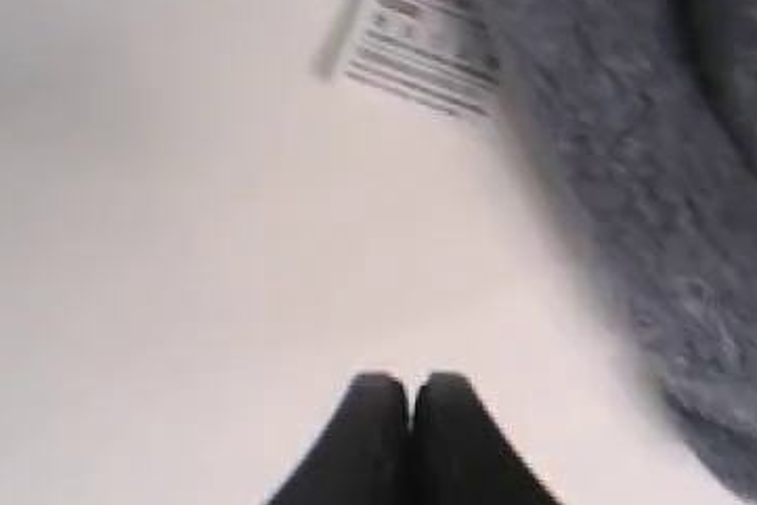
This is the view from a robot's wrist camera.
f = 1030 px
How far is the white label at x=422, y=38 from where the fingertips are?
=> 3.6 inches
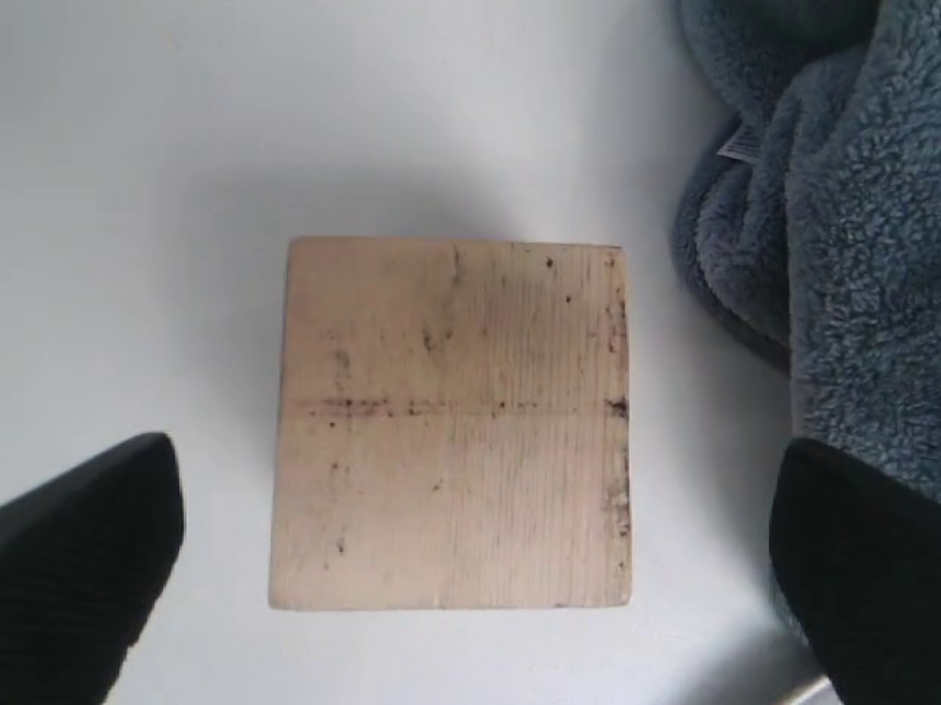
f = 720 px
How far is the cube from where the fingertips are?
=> 1.6 inches
